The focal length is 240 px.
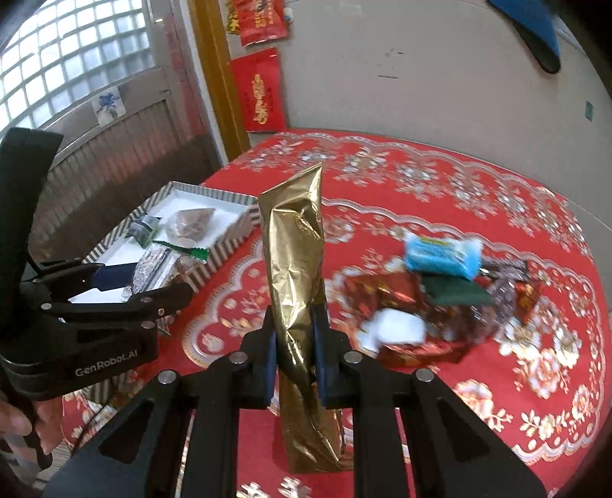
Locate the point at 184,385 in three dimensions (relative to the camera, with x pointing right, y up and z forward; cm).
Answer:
(-3.7, -4.5, 6.4)

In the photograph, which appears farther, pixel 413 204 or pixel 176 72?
pixel 176 72

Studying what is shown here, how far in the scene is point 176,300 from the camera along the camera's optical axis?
14.2cm

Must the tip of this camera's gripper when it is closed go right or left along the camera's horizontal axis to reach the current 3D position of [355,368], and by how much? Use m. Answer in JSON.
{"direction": "right", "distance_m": 0.019}

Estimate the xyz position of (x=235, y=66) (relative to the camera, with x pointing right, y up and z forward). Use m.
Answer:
(-0.179, 0.567, 0.543)

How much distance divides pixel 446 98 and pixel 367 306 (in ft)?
1.67

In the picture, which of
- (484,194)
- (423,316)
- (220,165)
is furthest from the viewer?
(220,165)

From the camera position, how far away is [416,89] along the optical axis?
38.7 cm

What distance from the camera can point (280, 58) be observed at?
18.94 inches

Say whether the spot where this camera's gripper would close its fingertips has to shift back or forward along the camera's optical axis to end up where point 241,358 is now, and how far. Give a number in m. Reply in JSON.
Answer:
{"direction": "back", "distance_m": 0.053}

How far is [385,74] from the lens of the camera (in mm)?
401

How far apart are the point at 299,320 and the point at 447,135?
56.9 cm

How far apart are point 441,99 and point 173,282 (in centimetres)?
59.8

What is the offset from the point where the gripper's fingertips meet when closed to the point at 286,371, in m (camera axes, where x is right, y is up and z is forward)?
(-0.004, -0.017, -0.035)

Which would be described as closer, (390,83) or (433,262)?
(433,262)

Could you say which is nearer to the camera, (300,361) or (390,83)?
(300,361)

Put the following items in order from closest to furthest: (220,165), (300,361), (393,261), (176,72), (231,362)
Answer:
(231,362) → (300,361) → (393,261) → (176,72) → (220,165)

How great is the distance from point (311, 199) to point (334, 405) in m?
0.10

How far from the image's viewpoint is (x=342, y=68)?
0.44 metres

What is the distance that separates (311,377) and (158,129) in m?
0.67

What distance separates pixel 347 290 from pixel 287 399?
0.508 feet

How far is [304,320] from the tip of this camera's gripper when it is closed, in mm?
28

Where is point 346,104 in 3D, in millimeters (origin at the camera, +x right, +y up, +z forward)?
(134, 371, 504)

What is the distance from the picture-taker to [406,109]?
438 mm

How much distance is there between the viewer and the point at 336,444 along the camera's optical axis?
0.262 feet

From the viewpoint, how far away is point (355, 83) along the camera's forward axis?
453 millimetres

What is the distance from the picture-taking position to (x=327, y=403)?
62 mm
